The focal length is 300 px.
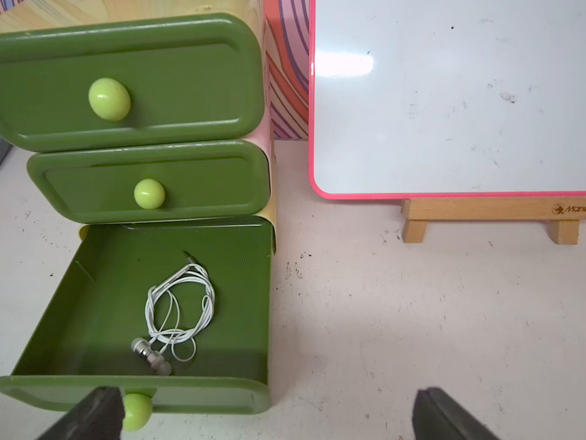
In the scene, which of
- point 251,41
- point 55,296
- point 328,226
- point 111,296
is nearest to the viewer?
point 251,41

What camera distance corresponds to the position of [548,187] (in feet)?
1.071

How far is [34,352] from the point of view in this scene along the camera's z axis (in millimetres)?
237

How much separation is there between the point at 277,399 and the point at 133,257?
22.3 centimetres

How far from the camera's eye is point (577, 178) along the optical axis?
0.323 m

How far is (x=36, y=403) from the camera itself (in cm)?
21.5

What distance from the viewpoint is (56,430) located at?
2.72 inches

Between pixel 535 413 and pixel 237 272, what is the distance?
0.905 ft

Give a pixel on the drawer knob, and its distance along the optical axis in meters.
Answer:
(137,410), 0.208 meters

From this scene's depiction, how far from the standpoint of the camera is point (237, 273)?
33.0cm

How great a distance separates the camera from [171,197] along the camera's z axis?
27.2 cm

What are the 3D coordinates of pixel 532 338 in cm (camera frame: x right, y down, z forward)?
(21.0, 9.8, 28.0)

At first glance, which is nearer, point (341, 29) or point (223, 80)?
point (223, 80)

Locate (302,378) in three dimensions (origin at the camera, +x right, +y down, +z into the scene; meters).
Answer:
(0.008, 0.127, 0.258)

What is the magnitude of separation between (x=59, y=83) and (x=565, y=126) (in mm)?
432

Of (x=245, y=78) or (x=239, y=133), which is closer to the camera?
(x=245, y=78)

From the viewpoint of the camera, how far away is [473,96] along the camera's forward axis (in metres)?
0.307

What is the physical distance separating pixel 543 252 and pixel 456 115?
0.170 metres
